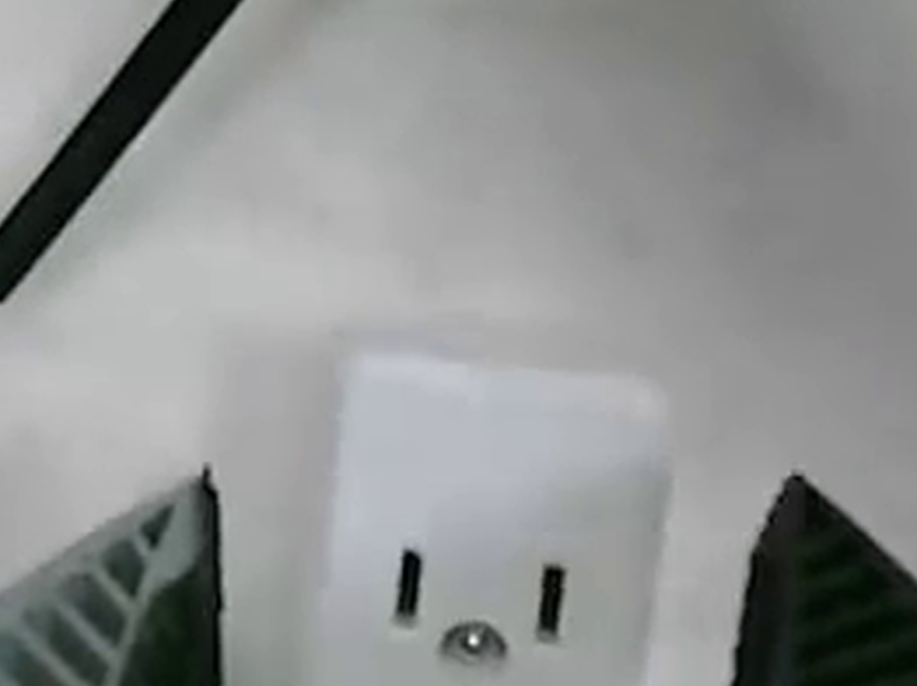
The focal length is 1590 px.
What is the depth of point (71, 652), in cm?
10.7
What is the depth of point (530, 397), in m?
0.131
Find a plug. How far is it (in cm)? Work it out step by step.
Location: (474, 673)
Edges: (309, 647), (643, 685)
Span in pixels = √((643 - 309)² + (685 - 647)²) = 336 px
Actual span ≈ 2.8 cm
Distance from the camera = focal length × actual span / span in pixels = 1590 × 2.8 / 336 = 13.2 cm
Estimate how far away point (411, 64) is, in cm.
13.6
